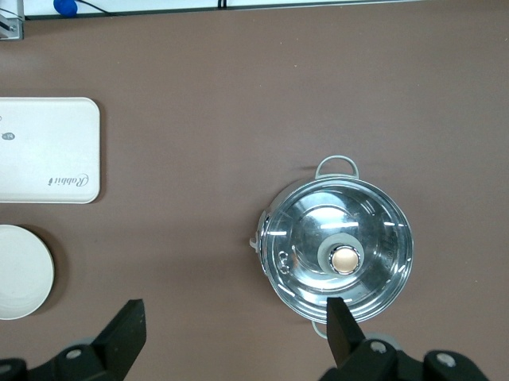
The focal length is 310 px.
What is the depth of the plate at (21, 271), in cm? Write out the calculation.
Real size ≈ 17.8 cm
Edges: (27, 229), (27, 315)
Apparent size = 315 - 229 = 86 px
Distance from the camera = focal length * real size / apparent size = 310 * 17.8 / 86 = 64.2 cm
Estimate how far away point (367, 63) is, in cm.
61.3
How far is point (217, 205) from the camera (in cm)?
63.4
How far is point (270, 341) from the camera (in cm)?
63.7
